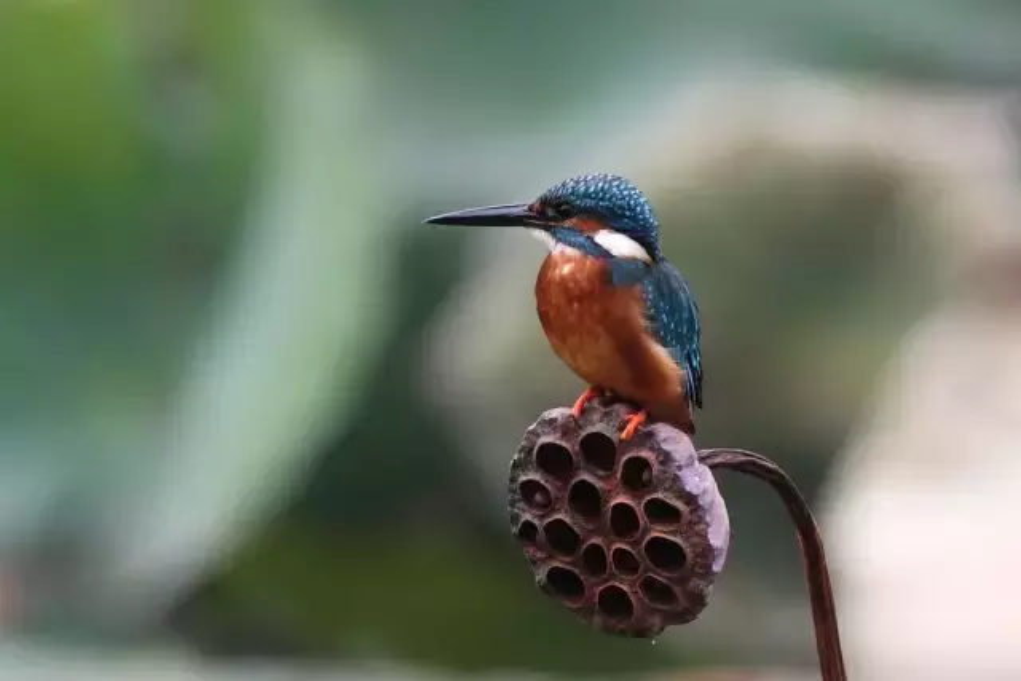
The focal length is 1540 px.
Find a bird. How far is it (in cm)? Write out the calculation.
Position in the image: (610, 295)
Edge pixels: (546, 190), (689, 433)
Size in pixels = sqrt((689 - 546)^2 + (433 - 190)^2) = 282 px
Actual size ≈ 8.8 cm
Distance from the camera = focal length * actual size / size in pixels = 1540 * 8.8 / 282 = 48.1 cm
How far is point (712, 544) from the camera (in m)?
0.448
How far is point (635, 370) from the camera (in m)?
0.473
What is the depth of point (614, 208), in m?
0.487
